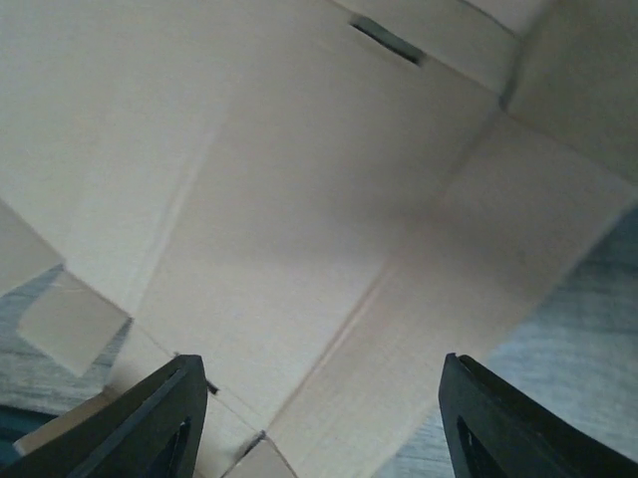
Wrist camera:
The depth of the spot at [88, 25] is 18.0 centimeters.
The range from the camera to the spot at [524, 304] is 13.8 centimeters.
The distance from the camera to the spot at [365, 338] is 16.2 centimeters.
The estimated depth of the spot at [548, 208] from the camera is 13.0 centimeters.
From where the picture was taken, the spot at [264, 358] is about 18.2 centimeters away.
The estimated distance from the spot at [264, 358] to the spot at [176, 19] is 15.5 centimeters.
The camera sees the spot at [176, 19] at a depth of 16.4 centimeters.
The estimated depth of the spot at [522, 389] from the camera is 14.4 centimeters.
